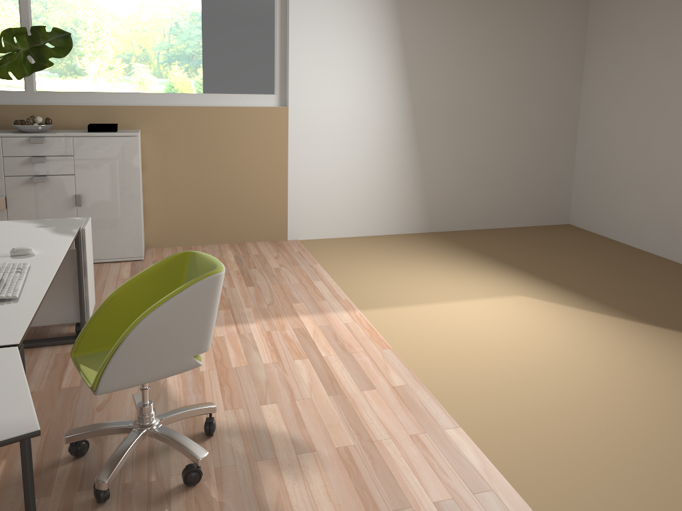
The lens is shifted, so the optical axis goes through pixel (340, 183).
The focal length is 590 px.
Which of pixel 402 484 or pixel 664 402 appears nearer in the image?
pixel 402 484

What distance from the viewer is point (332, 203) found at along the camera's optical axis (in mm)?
5840

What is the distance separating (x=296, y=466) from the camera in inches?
94.1

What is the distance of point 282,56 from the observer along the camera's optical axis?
554 cm

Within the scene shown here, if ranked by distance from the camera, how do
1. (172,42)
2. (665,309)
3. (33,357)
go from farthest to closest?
(172,42), (665,309), (33,357)

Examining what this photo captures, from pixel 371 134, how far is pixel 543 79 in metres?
2.02

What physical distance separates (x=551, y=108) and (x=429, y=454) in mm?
4775

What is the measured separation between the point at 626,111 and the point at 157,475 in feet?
17.6

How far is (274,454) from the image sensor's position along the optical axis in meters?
2.46

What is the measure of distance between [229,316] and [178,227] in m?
1.79

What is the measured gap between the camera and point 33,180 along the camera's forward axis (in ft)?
15.2

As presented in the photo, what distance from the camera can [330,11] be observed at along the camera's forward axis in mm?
5506

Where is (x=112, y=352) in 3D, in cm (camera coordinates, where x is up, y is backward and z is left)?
(-61, -211, 82)

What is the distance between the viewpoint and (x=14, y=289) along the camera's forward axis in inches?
92.0

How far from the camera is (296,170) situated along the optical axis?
5.67 m

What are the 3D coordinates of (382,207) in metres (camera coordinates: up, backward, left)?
(-0.25, -6.01, -0.43)

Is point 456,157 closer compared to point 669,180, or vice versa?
point 669,180

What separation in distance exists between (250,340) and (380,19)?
3.43m

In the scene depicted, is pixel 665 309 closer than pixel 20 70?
Yes

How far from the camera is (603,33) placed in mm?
6130

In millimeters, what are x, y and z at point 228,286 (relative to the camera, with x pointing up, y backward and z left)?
(-785, -4449, 857)

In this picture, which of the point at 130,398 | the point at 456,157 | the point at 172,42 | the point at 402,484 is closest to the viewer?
the point at 402,484

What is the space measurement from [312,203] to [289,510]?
12.4ft
